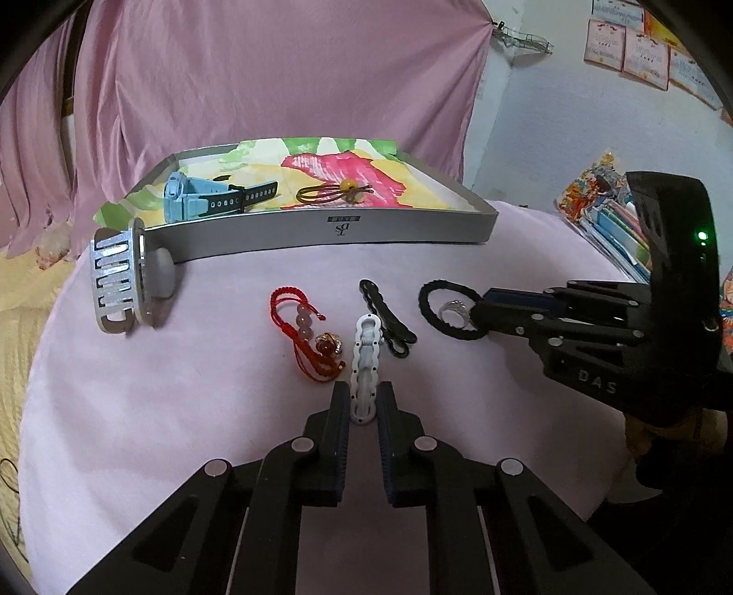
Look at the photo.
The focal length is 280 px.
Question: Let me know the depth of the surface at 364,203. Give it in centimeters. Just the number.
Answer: 27

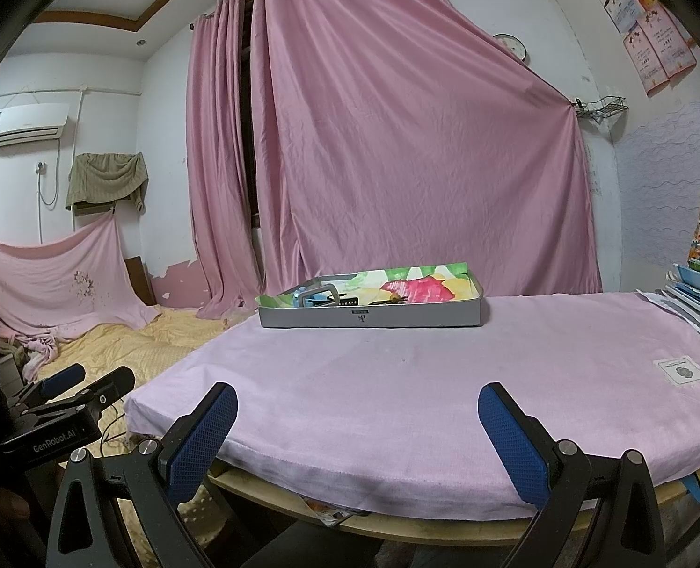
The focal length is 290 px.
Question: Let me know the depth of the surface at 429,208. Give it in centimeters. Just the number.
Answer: 116

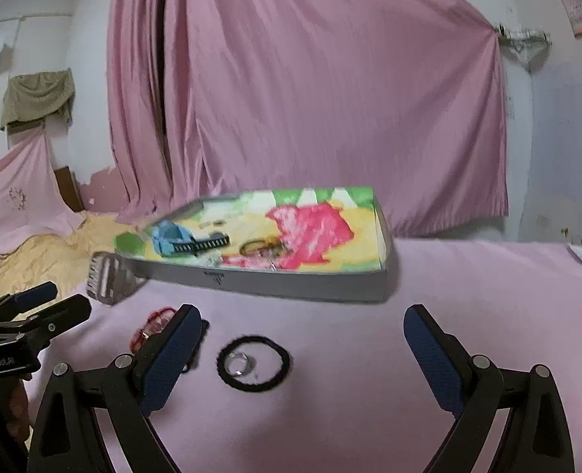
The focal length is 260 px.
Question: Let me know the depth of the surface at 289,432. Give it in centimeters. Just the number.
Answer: 12

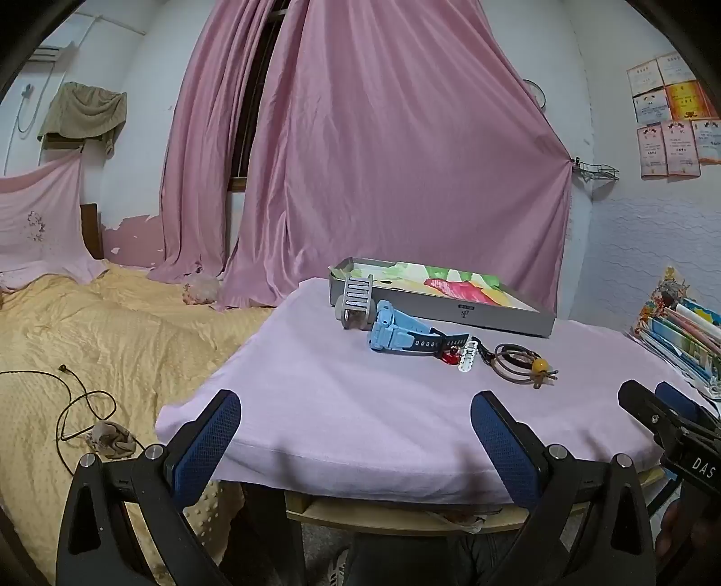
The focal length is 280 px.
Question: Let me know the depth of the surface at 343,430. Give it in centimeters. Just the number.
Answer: 16

